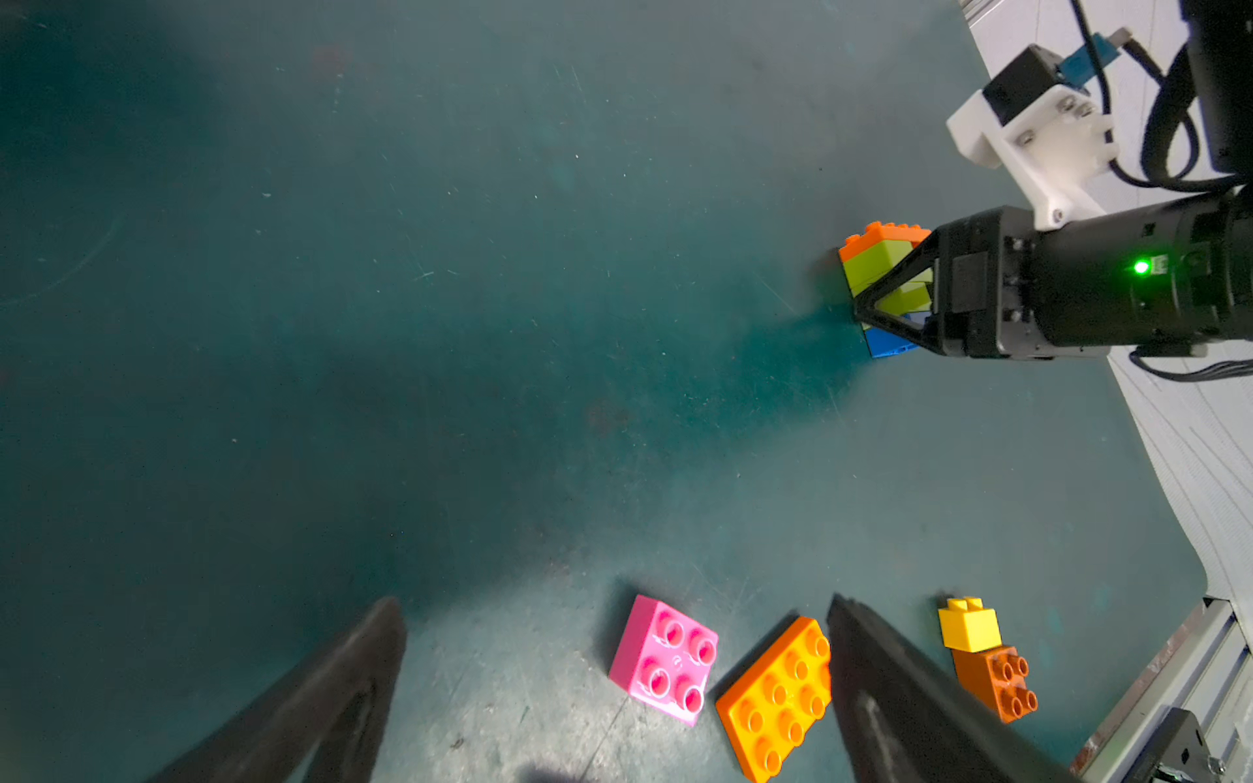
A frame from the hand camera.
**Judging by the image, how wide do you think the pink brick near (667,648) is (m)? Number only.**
0.036

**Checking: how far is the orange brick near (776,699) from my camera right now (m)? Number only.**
0.190

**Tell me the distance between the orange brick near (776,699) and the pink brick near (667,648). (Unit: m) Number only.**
0.065

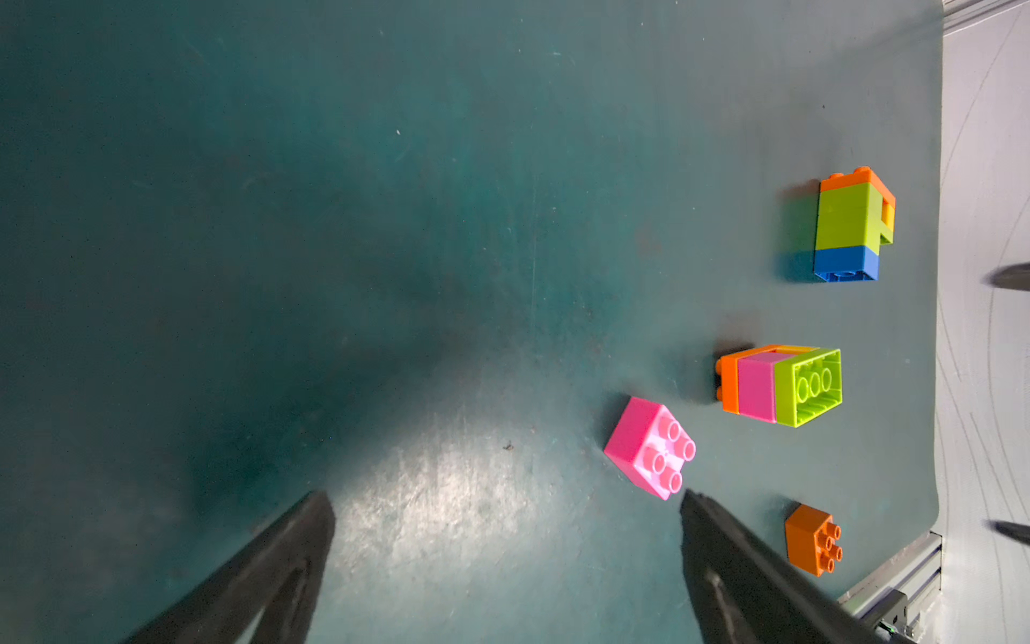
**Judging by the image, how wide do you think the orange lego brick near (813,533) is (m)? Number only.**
0.038

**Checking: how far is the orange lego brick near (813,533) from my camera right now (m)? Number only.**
0.253

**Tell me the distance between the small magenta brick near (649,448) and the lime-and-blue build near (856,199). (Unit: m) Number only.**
0.270

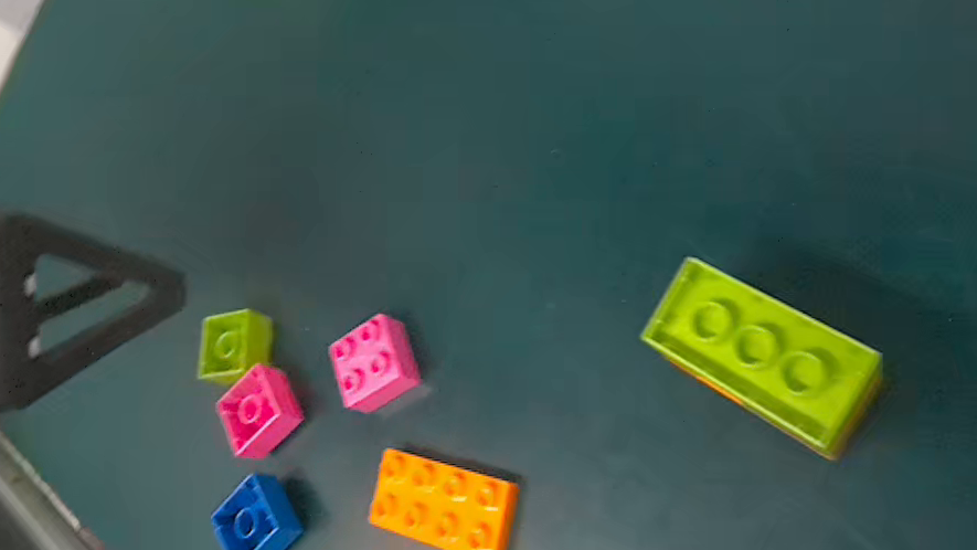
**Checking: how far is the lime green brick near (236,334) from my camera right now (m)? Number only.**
0.401

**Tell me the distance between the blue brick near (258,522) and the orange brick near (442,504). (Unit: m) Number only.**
0.094

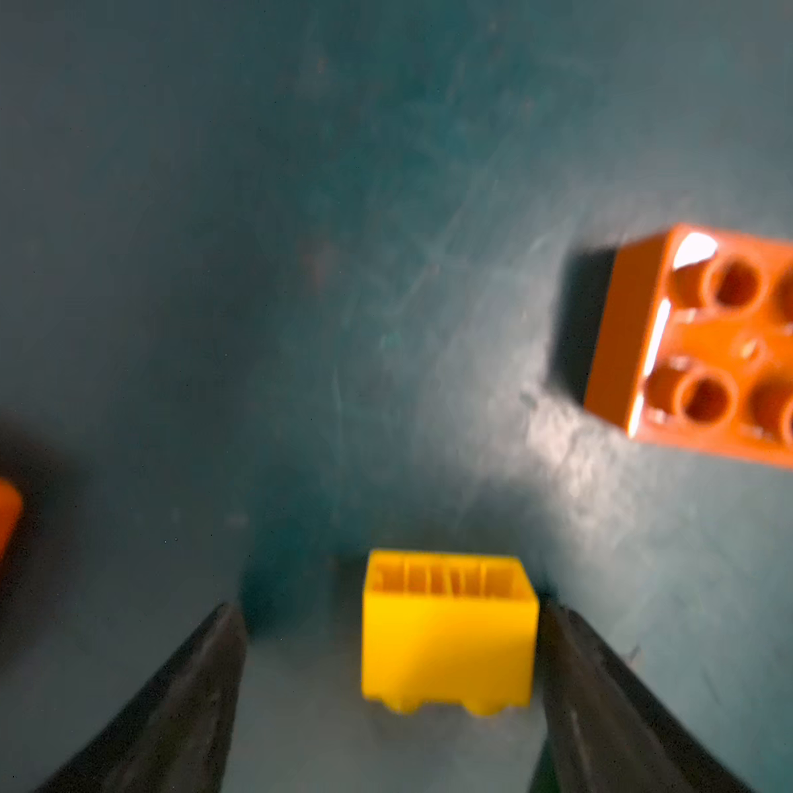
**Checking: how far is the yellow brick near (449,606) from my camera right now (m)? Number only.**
0.079

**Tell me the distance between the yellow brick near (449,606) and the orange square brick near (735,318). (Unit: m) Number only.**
0.063

